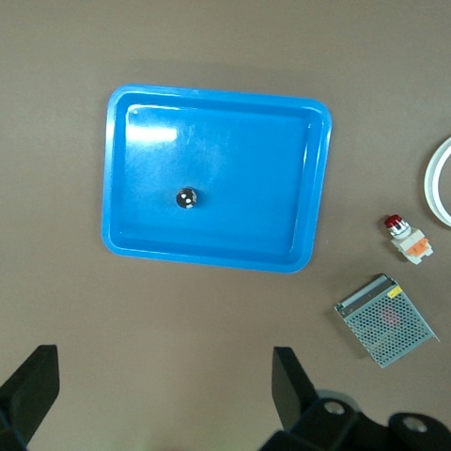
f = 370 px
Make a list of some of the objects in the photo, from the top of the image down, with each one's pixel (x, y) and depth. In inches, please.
blue plastic tray: [223, 178]; 22.9 in
metal power supply: [380, 314]; 22.5 in

